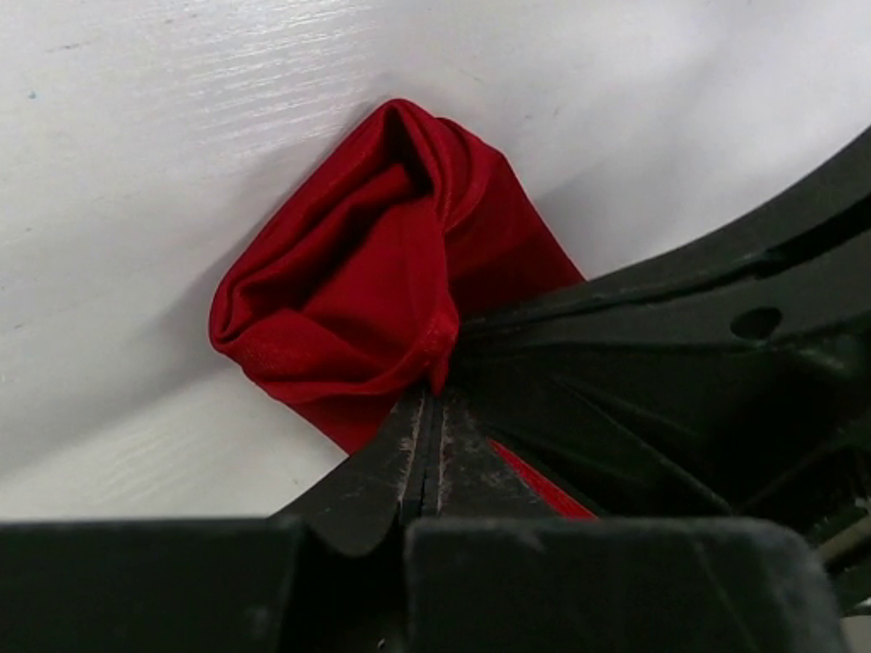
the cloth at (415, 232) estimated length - 83 millimeters
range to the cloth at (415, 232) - 149 millimeters
